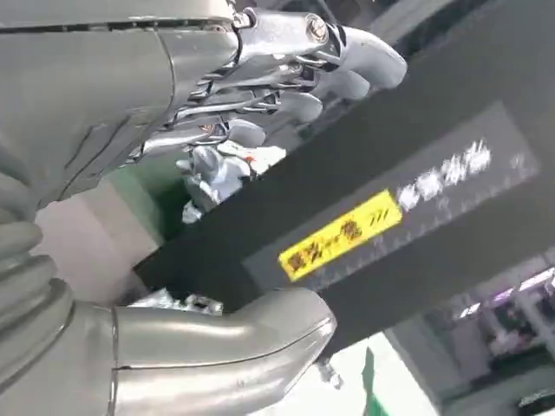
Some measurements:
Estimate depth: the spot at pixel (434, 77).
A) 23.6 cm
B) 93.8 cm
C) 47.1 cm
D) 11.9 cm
A
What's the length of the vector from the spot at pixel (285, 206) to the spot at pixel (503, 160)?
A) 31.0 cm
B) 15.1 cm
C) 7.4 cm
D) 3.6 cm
B
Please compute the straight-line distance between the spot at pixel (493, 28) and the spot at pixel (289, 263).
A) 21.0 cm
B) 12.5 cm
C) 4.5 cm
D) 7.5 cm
A
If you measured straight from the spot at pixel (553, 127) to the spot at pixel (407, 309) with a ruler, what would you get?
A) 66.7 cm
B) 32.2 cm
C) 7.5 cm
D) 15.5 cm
D
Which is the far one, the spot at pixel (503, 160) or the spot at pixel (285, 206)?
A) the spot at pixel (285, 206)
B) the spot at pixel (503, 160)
A
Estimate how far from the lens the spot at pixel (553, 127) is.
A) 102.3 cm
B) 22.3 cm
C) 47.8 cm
B
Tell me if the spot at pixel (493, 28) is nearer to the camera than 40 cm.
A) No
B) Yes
B
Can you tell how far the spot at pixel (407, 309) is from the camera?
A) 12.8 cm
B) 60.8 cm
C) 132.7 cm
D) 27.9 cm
D
